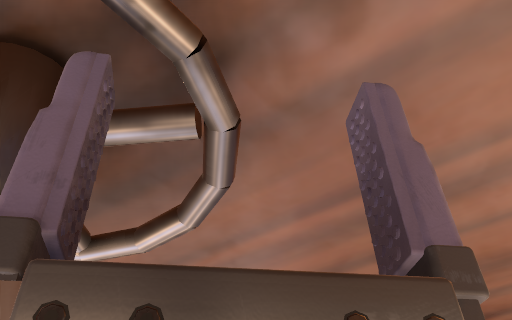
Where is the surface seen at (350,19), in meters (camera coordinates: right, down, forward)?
(0.032, -0.047, 0.149)

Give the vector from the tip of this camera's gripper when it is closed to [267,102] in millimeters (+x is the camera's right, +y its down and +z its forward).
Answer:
(10, -3, 47)

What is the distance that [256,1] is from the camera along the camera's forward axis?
0.471ft

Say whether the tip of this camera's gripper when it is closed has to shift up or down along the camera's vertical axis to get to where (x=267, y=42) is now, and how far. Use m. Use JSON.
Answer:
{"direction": "up", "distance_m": 0.021}

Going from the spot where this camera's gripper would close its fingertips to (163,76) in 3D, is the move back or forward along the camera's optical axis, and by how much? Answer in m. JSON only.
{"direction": "forward", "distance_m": 0.037}

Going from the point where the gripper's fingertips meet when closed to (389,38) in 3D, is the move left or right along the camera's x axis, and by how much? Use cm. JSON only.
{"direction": "right", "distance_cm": 5.2}

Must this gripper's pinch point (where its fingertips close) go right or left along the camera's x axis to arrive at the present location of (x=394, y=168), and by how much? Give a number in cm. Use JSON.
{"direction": "right", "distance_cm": 3.8}

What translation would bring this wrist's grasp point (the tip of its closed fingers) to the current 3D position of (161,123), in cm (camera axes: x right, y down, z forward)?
(-2.4, 0.9, 1.1)

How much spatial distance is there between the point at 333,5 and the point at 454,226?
0.271 ft

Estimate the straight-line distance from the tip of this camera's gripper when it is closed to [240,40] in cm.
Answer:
3.3

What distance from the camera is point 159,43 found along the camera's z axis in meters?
0.116

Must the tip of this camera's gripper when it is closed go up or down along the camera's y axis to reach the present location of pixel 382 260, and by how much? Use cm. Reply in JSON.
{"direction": "down", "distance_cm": 4.4}

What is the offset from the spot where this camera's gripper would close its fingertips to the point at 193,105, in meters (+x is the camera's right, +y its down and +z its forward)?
(-0.015, 0.003, 0.013)

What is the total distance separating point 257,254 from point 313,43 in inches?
5.84

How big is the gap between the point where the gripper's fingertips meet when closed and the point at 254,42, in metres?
0.034

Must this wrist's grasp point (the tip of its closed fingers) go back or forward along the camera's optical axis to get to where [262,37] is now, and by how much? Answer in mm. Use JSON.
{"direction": "forward", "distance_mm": 25}

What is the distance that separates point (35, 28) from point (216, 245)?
0.498 ft

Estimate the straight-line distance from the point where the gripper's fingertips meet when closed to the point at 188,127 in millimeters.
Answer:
22

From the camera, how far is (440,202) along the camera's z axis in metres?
0.101

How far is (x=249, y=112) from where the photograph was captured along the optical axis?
18.0cm
